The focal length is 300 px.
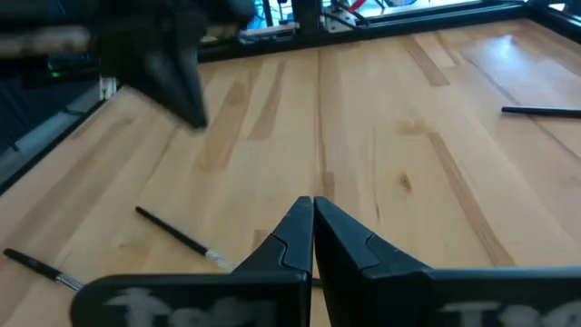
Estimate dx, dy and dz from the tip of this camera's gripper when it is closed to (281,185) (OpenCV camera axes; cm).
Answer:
(-1.7, 0.5, 16.8)

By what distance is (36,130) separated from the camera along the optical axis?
454 mm

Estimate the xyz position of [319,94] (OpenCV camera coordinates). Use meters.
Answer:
(0.042, -0.091, 0.402)

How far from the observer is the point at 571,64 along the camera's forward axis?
35.1 cm

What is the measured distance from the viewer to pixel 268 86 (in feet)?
1.468

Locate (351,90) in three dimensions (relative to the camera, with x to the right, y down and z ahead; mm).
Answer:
(85, -94, 396)

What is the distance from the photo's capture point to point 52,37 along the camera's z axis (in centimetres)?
16.9

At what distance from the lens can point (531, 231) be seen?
0.201 metres

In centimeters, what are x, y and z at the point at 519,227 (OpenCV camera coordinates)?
(16.2, 4.7, 20.4)

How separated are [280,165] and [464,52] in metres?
0.337

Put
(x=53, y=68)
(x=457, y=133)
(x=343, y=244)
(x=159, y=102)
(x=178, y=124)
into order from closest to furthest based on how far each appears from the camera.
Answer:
(x=343, y=244), (x=159, y=102), (x=457, y=133), (x=178, y=124), (x=53, y=68)

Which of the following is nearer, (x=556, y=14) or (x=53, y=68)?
(x=556, y=14)

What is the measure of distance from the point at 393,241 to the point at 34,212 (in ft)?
1.163

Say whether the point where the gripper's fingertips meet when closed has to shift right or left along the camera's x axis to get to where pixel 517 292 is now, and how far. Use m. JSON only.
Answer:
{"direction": "right", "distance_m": 0.017}

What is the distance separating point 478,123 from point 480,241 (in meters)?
0.146

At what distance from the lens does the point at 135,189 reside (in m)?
0.308

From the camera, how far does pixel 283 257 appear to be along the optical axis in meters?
0.063

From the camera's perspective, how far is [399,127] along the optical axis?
1.031ft

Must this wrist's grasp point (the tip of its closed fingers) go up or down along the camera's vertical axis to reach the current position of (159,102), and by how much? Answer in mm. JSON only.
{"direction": "up", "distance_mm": 58}

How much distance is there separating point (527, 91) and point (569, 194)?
160 mm

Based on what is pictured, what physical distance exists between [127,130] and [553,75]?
544 mm

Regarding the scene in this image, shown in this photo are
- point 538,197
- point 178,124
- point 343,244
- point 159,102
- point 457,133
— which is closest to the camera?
point 343,244

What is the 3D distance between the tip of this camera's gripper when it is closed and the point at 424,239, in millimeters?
138

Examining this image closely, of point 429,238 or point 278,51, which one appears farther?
point 278,51

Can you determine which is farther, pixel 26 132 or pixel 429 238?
pixel 26 132

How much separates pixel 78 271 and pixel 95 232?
40 millimetres

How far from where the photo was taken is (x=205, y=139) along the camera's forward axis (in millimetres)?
362
